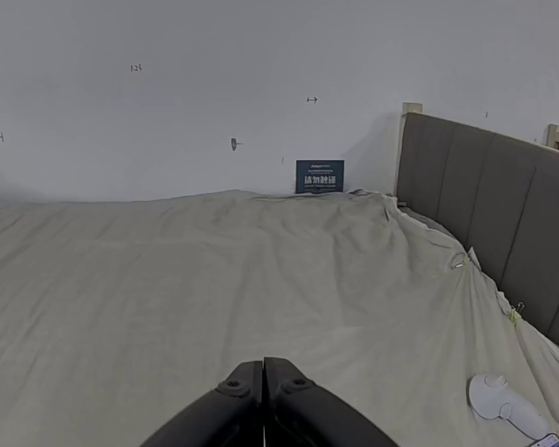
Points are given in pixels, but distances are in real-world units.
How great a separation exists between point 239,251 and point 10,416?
22.36 inches

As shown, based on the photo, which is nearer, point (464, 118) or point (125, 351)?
point (125, 351)

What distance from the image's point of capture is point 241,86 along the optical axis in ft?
3.583

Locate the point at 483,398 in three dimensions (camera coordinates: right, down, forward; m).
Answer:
(0.272, 0.233, 0.362)

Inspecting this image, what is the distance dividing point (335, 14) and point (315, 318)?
100.1cm

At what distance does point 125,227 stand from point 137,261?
0.215m

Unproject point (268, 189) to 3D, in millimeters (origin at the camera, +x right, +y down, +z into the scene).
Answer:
(-41, -124, 1241)

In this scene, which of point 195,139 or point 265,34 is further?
point 195,139

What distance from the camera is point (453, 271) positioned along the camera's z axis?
656mm

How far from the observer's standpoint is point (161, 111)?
1.095 meters

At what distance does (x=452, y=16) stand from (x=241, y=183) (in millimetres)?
1042

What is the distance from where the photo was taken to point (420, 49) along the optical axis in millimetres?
1082

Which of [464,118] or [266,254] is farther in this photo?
[464,118]

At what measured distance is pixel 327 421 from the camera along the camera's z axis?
70mm

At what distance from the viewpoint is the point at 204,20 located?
98.9 centimetres

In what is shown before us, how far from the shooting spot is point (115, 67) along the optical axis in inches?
39.98

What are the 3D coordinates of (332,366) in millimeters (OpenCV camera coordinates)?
(78, 206, 460)

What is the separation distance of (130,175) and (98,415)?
3.181 ft

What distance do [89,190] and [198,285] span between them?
81.4 centimetres

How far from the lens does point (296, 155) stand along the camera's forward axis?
1201mm

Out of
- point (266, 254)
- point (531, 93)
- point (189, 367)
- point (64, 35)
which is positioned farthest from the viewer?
point (531, 93)

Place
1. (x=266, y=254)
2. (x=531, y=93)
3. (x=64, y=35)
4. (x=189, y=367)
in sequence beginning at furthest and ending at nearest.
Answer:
(x=531, y=93)
(x=64, y=35)
(x=266, y=254)
(x=189, y=367)

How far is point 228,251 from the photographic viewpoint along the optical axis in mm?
772
